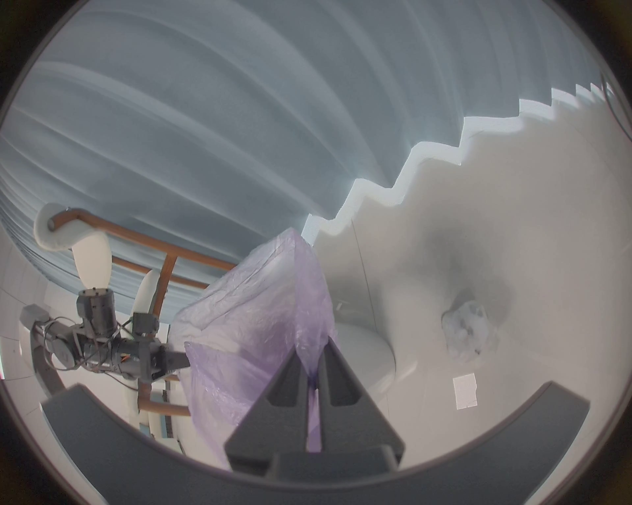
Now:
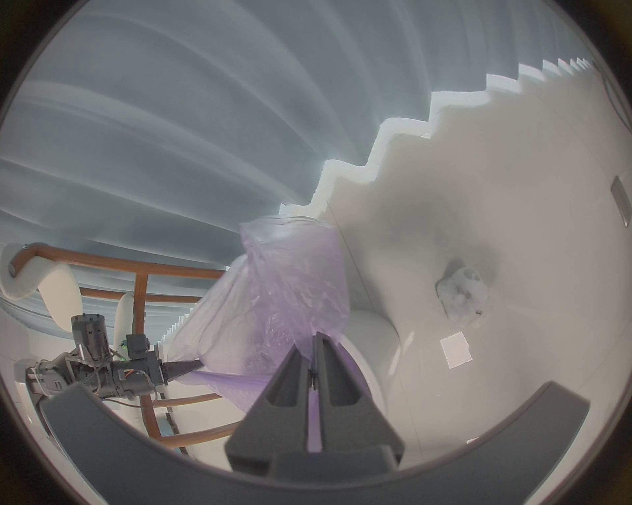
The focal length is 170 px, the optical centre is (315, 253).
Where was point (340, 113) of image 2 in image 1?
[369, 135]
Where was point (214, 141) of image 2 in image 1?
[252, 151]
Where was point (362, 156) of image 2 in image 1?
[388, 179]
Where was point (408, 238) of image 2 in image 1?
[422, 264]
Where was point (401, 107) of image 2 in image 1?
[432, 132]
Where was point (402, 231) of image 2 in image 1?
[417, 256]
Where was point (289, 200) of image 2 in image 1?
[315, 213]
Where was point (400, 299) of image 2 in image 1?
[404, 324]
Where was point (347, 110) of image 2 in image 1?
[376, 133]
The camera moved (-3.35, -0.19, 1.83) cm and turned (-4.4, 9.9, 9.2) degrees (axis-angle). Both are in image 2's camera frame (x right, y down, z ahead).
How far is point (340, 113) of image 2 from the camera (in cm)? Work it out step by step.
In image 1: (369, 135)
Lens distortion: too large to triangulate
Depth ≈ 30.7 cm
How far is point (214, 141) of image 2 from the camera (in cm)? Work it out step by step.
In image 1: (252, 151)
Lens distortion: too large to triangulate
Depth ≈ 26.9 cm
